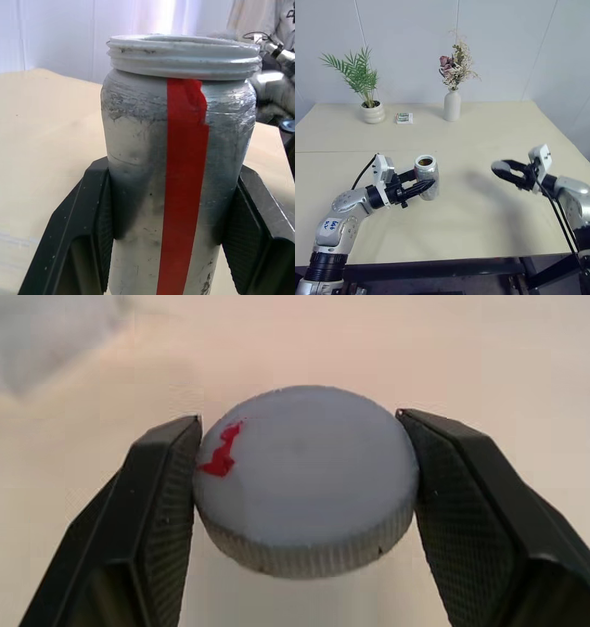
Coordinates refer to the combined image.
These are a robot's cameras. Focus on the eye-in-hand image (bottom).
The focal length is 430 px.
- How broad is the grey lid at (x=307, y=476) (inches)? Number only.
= 1.7
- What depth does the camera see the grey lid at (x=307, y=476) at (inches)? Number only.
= 3.3
